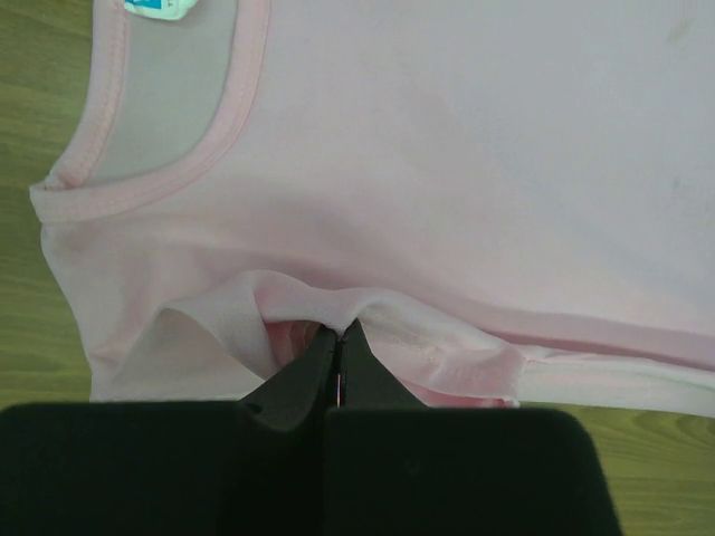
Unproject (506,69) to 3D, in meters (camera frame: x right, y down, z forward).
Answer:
(0.074, -0.103, 0.220)

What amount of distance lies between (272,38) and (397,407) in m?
0.18

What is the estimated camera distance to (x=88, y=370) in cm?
20.9

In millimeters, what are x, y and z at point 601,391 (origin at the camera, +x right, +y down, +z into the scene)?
(152, 74, 273)

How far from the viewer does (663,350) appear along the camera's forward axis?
0.917 feet

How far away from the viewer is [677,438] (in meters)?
0.30

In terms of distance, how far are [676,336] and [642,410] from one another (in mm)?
53

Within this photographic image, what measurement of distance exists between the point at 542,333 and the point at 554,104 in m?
0.13

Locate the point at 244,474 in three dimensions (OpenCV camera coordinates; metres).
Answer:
(-0.011, 0.019, 0.040)

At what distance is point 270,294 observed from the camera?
0.16 metres

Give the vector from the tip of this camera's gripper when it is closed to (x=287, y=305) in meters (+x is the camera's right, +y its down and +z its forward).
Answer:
(-0.019, -0.008, 0.004)

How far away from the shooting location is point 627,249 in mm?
258

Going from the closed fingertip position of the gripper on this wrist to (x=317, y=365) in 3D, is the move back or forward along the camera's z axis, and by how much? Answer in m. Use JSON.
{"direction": "back", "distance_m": 0.048}

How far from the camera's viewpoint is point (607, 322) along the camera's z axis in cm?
26.6

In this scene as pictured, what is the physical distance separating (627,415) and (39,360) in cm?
34.1

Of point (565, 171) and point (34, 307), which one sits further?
point (565, 171)

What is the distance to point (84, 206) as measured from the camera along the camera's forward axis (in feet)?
0.63

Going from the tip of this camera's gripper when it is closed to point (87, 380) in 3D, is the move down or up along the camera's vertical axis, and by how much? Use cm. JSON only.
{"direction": "down", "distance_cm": 3.3}

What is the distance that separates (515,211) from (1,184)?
24.4cm

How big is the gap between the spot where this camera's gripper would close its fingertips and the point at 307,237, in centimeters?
8.0

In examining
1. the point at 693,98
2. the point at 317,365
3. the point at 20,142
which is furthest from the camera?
the point at 693,98

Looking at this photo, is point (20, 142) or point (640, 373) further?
point (640, 373)

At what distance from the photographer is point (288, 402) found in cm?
7.9

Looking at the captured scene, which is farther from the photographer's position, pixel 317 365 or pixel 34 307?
pixel 34 307

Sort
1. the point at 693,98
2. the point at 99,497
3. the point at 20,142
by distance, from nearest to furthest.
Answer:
the point at 99,497 → the point at 20,142 → the point at 693,98

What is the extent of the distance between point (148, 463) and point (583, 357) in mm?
277

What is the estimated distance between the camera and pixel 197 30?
188 millimetres
